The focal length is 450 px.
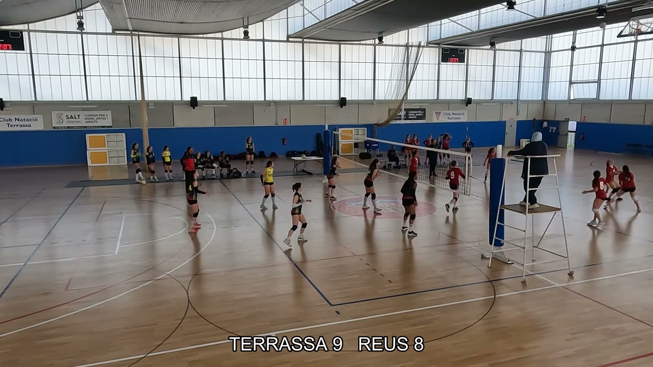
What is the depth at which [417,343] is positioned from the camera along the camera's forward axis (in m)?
6.75

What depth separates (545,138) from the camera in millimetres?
39969

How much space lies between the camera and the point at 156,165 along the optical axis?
27.4 m

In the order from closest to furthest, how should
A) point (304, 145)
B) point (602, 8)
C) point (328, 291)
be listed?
1. point (328, 291)
2. point (602, 8)
3. point (304, 145)

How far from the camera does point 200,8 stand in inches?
806

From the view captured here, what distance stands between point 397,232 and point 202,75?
2161cm

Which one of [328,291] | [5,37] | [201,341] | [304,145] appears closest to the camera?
[201,341]

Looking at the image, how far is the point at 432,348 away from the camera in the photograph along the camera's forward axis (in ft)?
21.7

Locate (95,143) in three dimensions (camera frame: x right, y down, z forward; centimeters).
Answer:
(-1402, -240, 2741)

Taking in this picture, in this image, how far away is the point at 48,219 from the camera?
46.5 feet

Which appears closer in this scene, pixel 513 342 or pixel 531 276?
pixel 513 342

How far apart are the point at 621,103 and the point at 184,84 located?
31.5 metres

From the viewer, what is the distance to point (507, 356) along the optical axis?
6387 millimetres

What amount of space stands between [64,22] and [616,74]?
38141mm

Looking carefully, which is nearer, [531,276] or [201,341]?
[201,341]

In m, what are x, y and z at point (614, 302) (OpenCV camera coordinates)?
(5.16, 2.14, 8.11)

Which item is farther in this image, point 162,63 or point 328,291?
point 162,63

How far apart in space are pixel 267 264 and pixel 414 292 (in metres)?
3.37

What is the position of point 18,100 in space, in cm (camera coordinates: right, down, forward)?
(-1798, -487, 2642)

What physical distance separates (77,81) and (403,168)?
20.2 metres

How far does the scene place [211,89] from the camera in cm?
3006

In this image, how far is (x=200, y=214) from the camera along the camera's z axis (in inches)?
583

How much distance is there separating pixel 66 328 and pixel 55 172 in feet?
68.5
